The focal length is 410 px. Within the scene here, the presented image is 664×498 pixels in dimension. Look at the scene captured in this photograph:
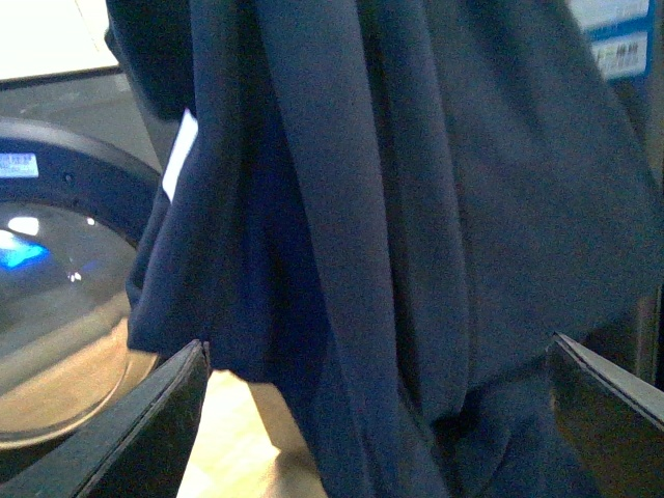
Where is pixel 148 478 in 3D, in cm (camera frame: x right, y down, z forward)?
(-3.4, 4.1, 7.5)

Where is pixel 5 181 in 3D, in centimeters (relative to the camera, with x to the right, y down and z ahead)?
(-39.1, -8.7, 49.0)

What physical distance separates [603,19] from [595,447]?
0.238 m

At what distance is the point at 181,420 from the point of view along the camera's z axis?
86 mm

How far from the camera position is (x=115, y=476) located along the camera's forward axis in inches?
2.59

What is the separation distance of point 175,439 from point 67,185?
53.8 centimetres

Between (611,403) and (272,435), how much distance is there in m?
0.855

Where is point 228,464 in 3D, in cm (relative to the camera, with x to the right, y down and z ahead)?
(-21.1, 42.9, 83.6)

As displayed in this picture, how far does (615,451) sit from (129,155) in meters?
0.595

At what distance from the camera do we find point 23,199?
1.654 feet

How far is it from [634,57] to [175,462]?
0.284 metres

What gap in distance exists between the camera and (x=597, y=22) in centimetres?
22.5

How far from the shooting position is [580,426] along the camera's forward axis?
0.087 metres

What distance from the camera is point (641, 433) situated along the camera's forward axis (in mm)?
72

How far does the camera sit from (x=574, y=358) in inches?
3.46

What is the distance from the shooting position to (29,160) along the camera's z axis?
493 mm

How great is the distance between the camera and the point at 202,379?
0.098 m
